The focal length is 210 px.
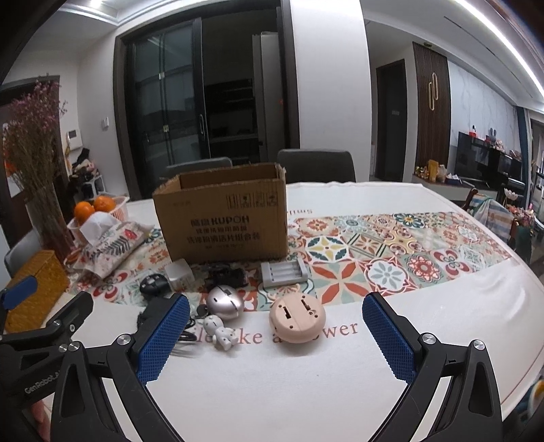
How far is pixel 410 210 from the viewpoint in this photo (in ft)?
1.804

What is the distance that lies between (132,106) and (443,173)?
11.596ft

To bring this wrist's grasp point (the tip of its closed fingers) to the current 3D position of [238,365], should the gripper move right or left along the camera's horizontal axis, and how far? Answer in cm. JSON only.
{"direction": "left", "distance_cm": 4.6}

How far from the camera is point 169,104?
4.402ft

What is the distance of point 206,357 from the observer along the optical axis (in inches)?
8.78

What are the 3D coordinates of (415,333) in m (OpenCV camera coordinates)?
(0.059, 0.042, 0.067)

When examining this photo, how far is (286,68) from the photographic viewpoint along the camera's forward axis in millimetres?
1217

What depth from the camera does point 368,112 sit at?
4.373ft

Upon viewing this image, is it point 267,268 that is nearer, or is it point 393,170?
point 267,268

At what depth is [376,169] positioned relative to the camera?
3443mm

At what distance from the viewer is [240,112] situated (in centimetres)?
241.9

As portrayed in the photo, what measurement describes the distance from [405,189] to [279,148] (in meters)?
1.233

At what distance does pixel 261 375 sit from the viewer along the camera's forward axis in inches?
7.99

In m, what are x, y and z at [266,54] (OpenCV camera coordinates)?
(-0.077, -1.494, 1.261)

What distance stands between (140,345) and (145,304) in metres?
0.303

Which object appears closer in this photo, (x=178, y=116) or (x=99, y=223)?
(x=99, y=223)

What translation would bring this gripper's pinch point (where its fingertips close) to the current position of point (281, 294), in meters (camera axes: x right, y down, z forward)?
(0.008, 0.058, 0.188)

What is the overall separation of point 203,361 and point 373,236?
418 millimetres

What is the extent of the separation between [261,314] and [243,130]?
9.084 ft

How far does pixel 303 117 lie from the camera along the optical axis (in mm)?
1367

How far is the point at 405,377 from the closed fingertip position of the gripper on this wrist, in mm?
91

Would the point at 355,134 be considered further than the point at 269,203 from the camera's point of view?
Yes

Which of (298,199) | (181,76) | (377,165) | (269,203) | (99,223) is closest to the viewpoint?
(269,203)

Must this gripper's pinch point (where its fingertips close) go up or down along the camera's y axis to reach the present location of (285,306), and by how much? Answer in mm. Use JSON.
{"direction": "down", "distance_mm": 54}

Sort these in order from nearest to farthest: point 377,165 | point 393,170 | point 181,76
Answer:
1. point 181,76
2. point 393,170
3. point 377,165

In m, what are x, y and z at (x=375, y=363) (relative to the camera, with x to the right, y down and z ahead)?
(0.122, 0.158, 0.200)

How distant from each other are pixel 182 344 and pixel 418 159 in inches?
121.07
